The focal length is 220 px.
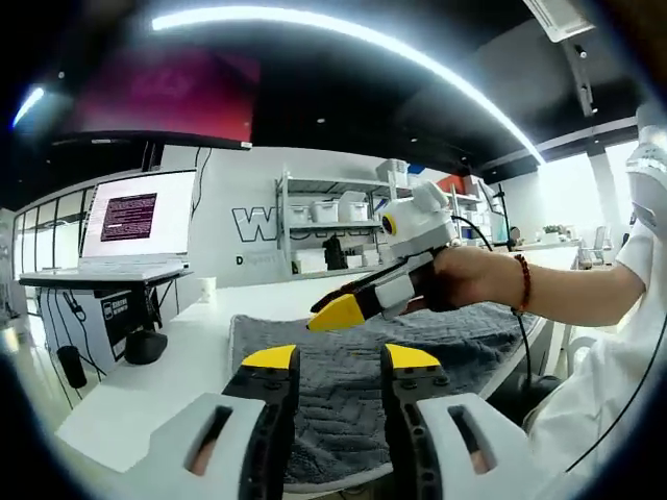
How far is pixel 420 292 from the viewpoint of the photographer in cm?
21.0

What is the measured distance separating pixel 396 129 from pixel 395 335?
144.15 inches

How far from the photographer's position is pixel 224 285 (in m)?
2.503

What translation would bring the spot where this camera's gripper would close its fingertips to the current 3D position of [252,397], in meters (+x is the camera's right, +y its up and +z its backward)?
(-0.027, -0.002, 0.063)

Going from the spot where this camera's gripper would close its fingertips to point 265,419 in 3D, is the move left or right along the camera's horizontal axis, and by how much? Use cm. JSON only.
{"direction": "left", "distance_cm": 2.1}

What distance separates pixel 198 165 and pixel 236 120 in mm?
2470

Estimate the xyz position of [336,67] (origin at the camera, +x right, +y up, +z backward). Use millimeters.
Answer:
(-13, 2157, -1945)

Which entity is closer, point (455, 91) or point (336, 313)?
point (336, 313)

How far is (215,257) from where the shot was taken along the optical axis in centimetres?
244.9

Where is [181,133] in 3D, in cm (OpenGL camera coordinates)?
(-36.3, 27.1, -36.6)

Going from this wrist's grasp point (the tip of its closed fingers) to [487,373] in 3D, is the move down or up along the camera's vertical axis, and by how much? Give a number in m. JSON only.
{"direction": "down", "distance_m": 0.059}

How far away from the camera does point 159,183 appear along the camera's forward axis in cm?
39.0

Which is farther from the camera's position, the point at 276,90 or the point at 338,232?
the point at 338,232

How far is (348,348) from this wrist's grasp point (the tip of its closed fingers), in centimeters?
15.6

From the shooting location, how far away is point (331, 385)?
0.574 feet

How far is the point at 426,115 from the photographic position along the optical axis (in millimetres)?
2808

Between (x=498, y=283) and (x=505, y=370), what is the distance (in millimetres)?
94

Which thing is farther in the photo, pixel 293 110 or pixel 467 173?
pixel 467 173

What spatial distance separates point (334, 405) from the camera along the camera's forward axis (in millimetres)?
143

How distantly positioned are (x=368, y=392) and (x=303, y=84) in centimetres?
298.7

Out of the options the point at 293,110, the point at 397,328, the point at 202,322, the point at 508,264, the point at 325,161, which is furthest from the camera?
the point at 325,161

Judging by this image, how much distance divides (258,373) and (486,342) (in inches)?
9.05

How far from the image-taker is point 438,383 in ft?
0.219

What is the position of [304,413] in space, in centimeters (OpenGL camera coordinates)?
(-2.5, -12.4, -13.3)

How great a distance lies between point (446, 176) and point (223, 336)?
520.8 cm

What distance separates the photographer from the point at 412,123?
302.7cm

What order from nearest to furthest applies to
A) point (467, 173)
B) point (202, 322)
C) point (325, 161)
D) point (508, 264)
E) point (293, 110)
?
1. point (508, 264)
2. point (202, 322)
3. point (293, 110)
4. point (325, 161)
5. point (467, 173)
